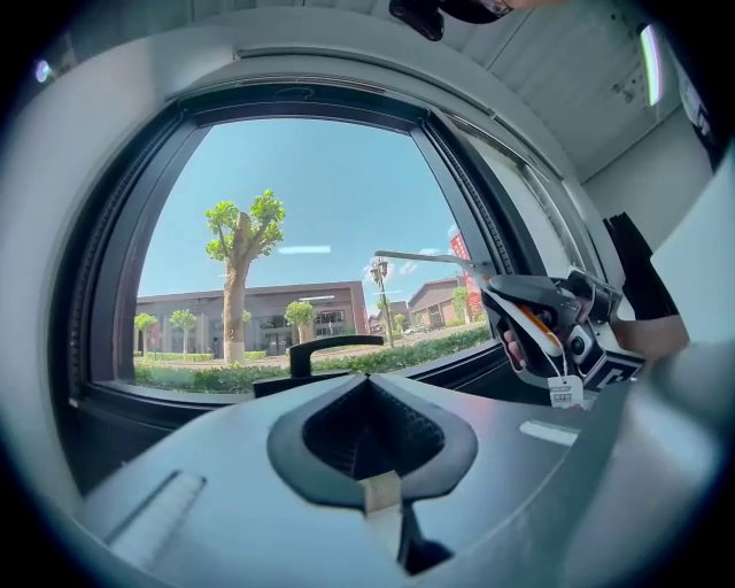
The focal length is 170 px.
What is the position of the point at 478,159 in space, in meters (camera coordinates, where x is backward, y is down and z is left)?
(-0.354, -0.356, -0.302)

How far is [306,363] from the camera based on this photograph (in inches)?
7.28

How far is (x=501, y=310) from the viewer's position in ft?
0.515

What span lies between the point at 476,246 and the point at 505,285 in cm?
23.6

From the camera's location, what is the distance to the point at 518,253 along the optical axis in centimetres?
28.1

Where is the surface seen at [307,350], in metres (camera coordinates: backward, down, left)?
(-0.189, 0.070, 0.068)

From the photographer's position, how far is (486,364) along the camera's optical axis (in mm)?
215

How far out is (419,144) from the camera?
17.74 inches

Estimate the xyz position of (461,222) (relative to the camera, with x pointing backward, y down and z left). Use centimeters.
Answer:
(-36.8, -16.3, -22.5)

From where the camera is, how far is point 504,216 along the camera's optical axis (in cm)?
30.1

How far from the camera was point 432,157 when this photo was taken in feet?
1.367

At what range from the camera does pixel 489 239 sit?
1.019ft

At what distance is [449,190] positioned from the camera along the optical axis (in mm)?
384
